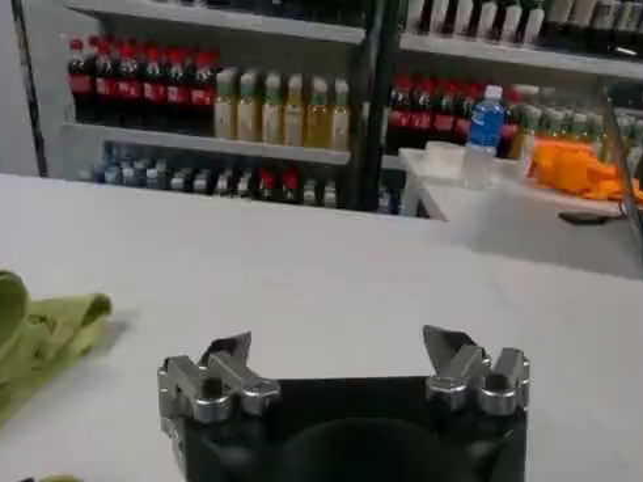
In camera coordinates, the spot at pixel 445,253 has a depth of 0.589 meters.
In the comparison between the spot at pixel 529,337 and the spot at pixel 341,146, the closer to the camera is the spot at pixel 529,337.
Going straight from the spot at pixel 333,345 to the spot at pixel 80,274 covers 0.269 meters.
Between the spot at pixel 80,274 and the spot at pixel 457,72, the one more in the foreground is the spot at pixel 80,274.
